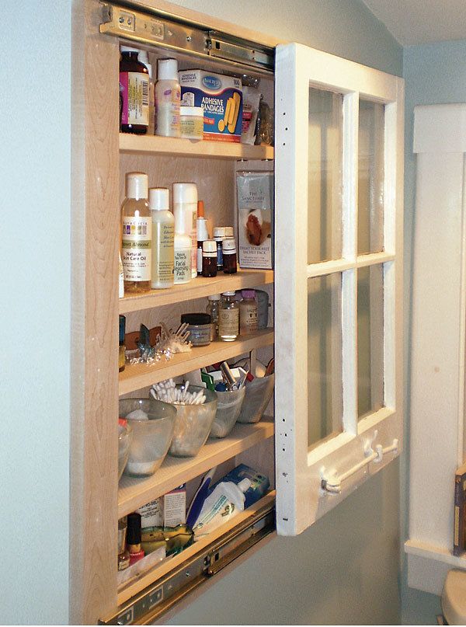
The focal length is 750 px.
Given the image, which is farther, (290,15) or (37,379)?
(290,15)

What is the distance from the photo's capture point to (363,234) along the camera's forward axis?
1.76 meters

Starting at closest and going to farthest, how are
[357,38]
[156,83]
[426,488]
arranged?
[156,83], [357,38], [426,488]

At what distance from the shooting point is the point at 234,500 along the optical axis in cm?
159

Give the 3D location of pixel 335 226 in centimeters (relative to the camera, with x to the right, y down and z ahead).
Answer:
(22, -19, 162)

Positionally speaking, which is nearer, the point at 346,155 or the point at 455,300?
the point at 346,155

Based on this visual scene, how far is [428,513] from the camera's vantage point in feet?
7.66

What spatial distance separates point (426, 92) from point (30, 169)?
1.53 meters

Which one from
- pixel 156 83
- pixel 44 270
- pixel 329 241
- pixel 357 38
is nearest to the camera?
pixel 44 270

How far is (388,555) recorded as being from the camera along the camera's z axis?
2.37 m

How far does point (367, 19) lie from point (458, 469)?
131 centimetres

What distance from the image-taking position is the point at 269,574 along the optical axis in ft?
5.70

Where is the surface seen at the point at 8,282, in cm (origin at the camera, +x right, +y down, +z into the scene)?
(-32, -4, 108)

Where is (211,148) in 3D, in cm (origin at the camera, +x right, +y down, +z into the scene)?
(-4, -30, 136)

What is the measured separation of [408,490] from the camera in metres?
2.37

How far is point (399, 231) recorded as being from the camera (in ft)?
6.08

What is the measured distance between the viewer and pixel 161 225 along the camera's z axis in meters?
1.28

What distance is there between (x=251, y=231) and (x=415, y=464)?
1.09 metres

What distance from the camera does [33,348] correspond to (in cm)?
110

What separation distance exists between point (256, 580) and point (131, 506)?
59 cm

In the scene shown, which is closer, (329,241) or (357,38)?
(329,241)

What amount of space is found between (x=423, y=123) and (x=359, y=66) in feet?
2.21

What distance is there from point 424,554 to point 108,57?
1.84 metres
